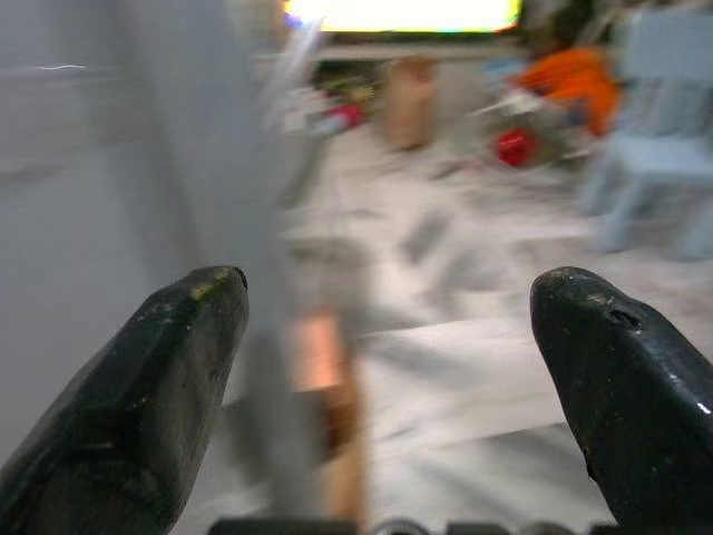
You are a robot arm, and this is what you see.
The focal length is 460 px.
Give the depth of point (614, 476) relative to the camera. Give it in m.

Around 0.07 meters.

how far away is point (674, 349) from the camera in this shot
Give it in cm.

Around 7 centimeters.

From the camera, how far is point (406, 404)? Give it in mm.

Around 966 millimeters.

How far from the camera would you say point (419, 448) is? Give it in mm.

Around 896 millimeters.

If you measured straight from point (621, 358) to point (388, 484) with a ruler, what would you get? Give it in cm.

Around 87 centimeters.

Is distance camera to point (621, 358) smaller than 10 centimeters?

Yes.

